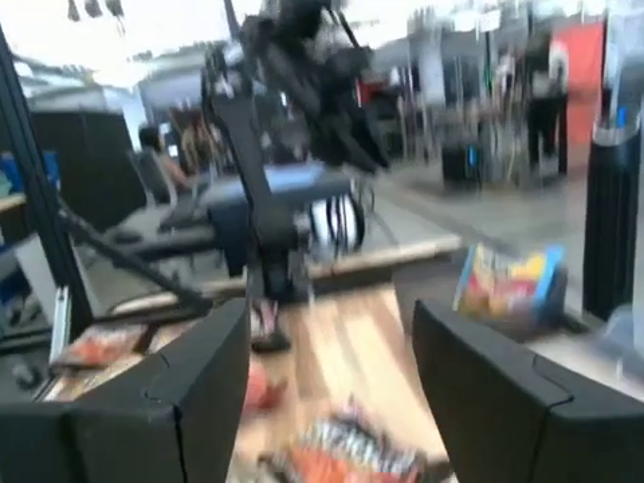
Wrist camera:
Prompt: The point at (116, 204) vs the point at (183, 243): how much deeper into the scene is the first? A rough figure will do.
Response: About 247 centimetres

Prompt: Tell me how far into the scene the point at (230, 315) sits, measured from the camera. A rough figure will do.
Response: About 9 centimetres

Prompt: How far away from the viewer does the point at (282, 434) sit? A rough figure will do.
Response: About 46 centimetres

Prompt: From this vantage point, how far off is the point at (530, 164)? A rough figure will do.
Response: About 479 centimetres

Prompt: need distance the point at (183, 243) to the point at (282, 434)
A rough figure will do.
Response: About 91 centimetres

Prompt: Is the point at (30, 431) nearer the camera than the point at (403, 391) is?
Response: Yes

